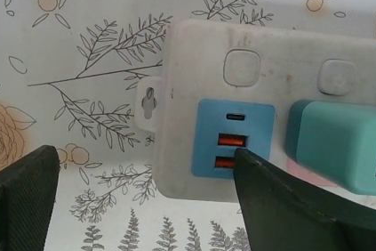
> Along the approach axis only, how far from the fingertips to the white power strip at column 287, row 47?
3.2 cm.
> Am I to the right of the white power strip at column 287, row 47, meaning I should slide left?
No.
